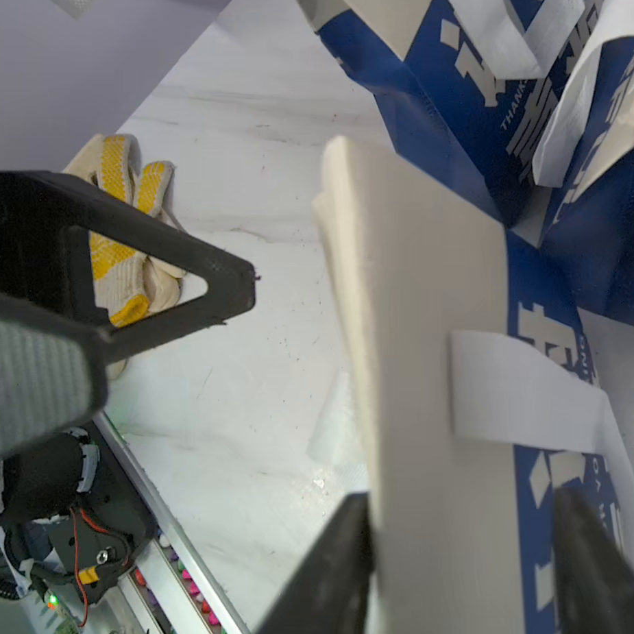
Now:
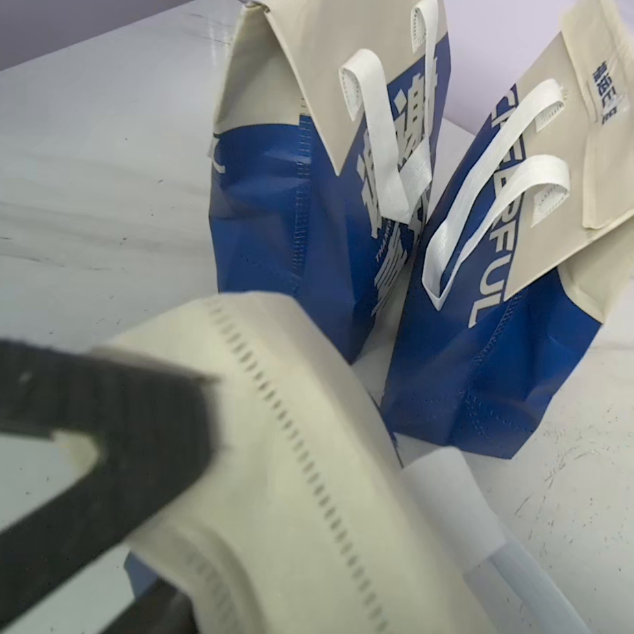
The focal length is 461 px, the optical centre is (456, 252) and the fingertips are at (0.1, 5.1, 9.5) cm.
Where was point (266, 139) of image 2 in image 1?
[351, 27]
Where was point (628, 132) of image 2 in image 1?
out of view
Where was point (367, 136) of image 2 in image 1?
out of view
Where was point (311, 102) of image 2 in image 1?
out of view
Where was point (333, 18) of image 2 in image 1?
out of view
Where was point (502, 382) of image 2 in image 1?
out of view
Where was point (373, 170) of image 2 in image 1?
[468, 32]
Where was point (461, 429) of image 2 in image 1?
[615, 303]
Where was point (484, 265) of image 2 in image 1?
[593, 141]
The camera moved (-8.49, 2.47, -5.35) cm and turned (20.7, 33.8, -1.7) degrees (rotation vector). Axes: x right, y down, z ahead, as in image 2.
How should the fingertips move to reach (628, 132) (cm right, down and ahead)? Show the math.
Same point in image 1: out of view, so can't triangulate
Depth ≈ 20.4 cm
Right of the camera ≈ 7.6 cm
Down from the camera ≈ -4.9 cm
From the fingertips = (right, down, depth) - fingertips = (7.6, -4.9, 20.4) - (0.1, 5.1, 9.5) = (7.5, -10.0, 10.9) cm
Between the fingers? no
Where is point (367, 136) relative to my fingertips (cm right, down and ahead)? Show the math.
Same point in image 1: out of view, so can't triangulate
Depth ≈ 26.9 cm
Right of the camera ≈ -5.2 cm
Down from the camera ≈ -6.3 cm
From the fingertips = (right, down, depth) - fingertips = (-5.2, -6.3, 26.9) - (0.1, 5.1, 9.5) = (-5.3, -11.4, 17.4) cm
Between the fingers? no
